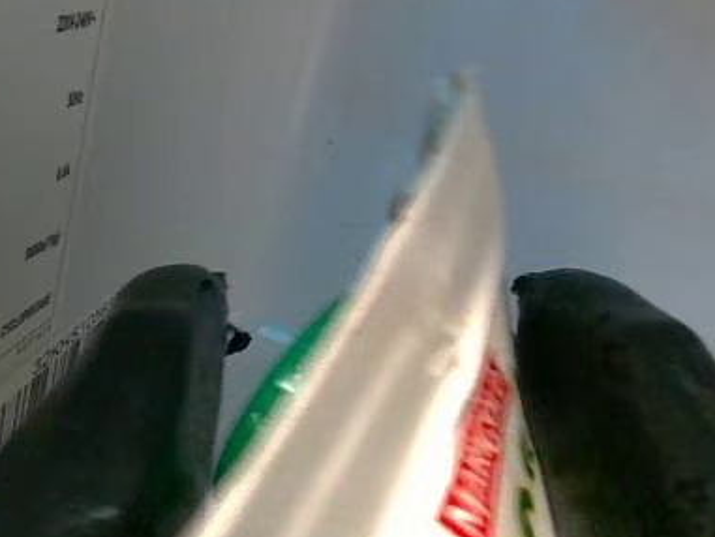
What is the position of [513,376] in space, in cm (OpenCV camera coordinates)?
(1.7, 1.2, 8.6)

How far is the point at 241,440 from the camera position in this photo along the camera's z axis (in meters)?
0.073

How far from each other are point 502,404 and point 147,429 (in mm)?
38

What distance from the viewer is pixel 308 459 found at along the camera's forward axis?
0.227 feet

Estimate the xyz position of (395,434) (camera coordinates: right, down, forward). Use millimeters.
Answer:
(3, 16, 73)

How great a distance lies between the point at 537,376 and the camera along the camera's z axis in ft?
0.274

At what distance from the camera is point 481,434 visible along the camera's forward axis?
0.078 m

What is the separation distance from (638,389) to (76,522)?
1.89 inches

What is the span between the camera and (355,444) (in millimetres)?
71

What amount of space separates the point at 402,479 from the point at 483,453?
0.033ft

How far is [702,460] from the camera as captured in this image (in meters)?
0.063

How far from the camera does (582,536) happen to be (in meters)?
0.074

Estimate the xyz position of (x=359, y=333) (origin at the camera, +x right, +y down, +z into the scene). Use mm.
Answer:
(0, 7, 79)

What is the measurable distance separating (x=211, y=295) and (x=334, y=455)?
20 millimetres

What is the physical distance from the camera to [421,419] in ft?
0.249

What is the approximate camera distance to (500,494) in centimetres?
7.5
